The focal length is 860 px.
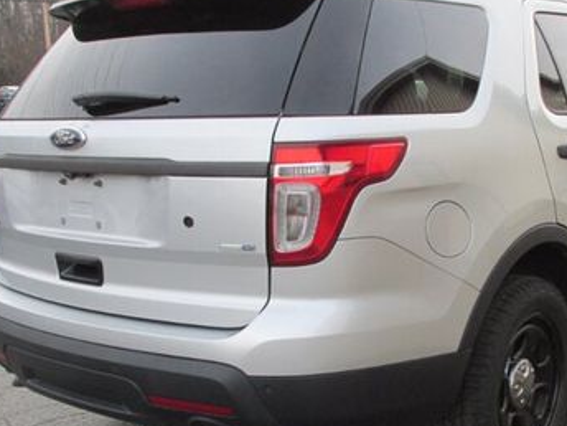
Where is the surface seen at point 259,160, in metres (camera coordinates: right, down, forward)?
(-0.07, -0.15, 2.47)

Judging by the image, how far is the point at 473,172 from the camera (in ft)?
9.10

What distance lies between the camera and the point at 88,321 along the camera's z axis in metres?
2.83

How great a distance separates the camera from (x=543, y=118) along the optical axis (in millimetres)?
3177

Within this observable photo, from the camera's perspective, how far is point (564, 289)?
11.4ft

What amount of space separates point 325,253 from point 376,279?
0.59 feet

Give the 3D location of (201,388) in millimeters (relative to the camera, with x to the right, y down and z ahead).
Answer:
(-237, 511, 2505)

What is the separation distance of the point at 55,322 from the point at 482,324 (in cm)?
143

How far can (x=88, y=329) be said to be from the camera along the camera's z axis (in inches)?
110

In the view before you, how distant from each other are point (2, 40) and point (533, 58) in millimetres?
81174

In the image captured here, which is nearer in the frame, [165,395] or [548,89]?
[165,395]

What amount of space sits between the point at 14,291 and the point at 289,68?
54.8 inches

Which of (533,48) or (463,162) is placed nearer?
(463,162)

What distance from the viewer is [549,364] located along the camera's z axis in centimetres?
330

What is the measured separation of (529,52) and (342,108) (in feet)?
3.56

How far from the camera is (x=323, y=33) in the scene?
2659 millimetres

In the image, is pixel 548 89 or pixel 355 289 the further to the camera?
pixel 548 89

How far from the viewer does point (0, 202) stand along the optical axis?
130 inches

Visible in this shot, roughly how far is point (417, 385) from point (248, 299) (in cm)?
60

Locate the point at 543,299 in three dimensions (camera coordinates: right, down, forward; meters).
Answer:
(0.95, 0.32, 3.09)

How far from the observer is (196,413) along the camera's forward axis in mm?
2572
